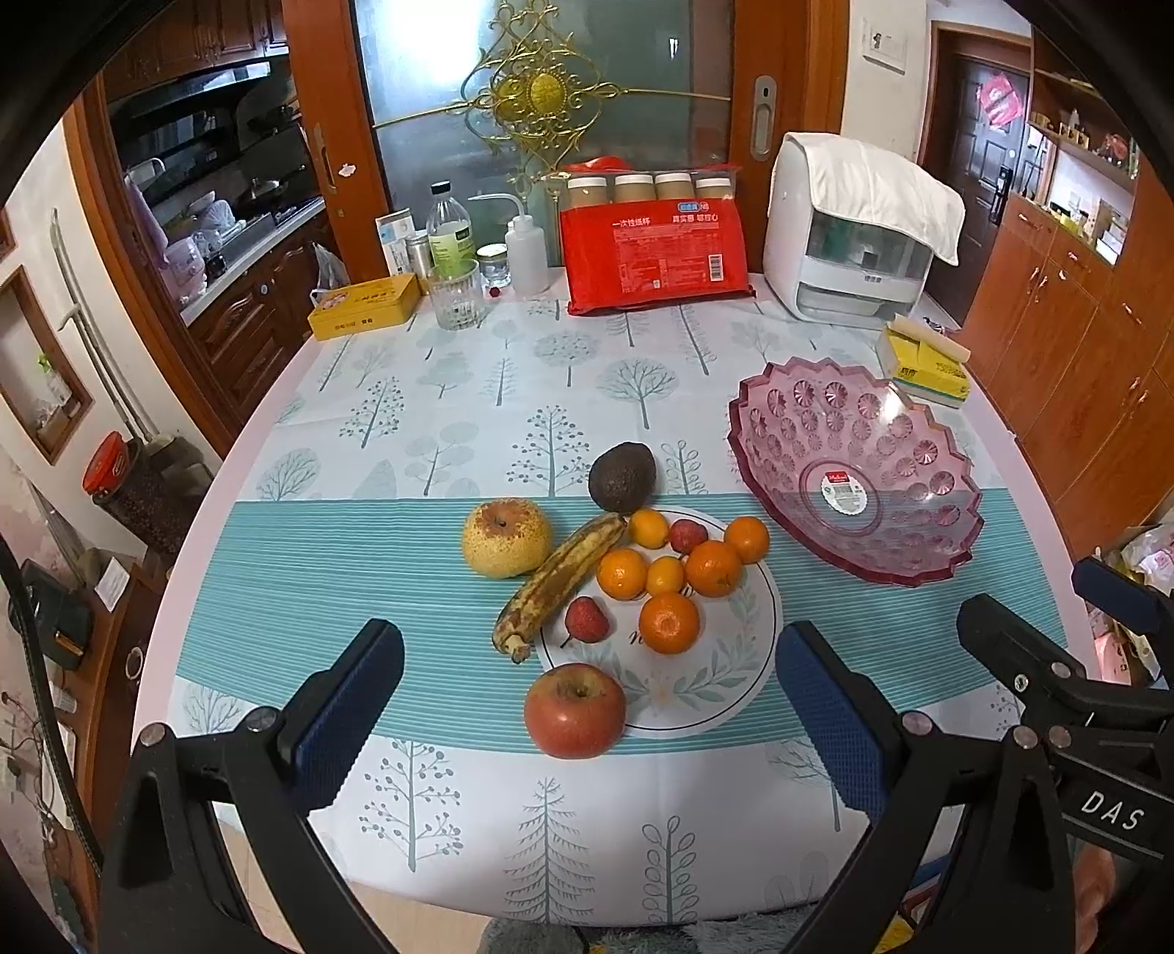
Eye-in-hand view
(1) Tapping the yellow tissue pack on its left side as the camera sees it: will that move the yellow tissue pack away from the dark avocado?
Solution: yes
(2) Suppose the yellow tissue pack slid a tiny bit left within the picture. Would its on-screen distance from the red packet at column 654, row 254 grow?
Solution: no
